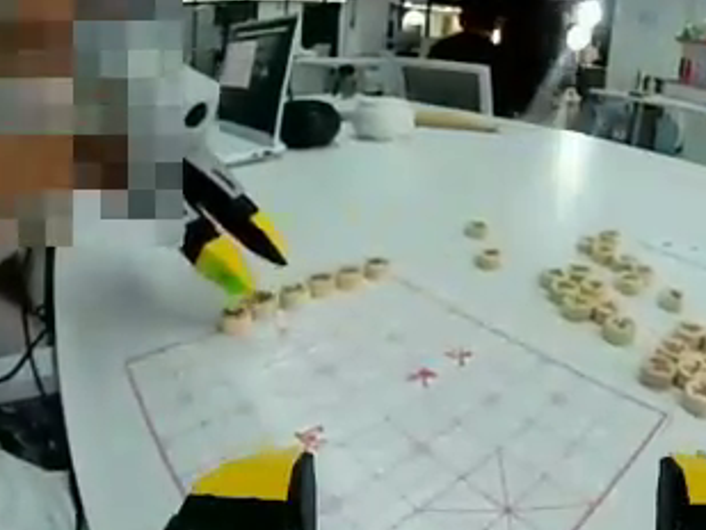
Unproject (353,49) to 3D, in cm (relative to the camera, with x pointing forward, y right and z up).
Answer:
(512.3, -9.9, 243.7)

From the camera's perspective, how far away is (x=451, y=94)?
1.67 m

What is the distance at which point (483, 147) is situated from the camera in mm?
938

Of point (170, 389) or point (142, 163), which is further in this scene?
point (142, 163)

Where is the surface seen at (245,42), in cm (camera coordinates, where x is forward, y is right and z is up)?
(94.7, -25.6, 46.5)

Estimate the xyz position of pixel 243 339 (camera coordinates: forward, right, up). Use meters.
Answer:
(0.361, -0.086, -0.056)

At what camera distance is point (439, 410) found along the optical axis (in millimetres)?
281

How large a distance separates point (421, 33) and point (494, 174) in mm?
4870

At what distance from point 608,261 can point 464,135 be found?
2.226 feet

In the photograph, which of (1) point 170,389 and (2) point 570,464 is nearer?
(2) point 570,464

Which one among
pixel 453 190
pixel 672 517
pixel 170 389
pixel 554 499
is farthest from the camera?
pixel 453 190

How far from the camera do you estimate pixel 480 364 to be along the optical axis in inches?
12.52

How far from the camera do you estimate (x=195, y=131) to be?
1.180 ft

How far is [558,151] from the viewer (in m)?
0.91

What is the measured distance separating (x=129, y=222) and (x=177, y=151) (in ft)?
0.94

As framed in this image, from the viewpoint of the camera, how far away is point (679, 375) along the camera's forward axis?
0.27 m

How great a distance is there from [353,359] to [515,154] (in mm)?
703

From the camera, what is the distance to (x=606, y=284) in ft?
1.33

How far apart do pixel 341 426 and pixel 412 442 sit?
43mm

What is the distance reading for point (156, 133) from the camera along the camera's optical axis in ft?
1.08

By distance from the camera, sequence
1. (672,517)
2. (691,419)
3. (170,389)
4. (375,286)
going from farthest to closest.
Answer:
(375,286)
(170,389)
(691,419)
(672,517)

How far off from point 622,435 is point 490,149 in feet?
2.54
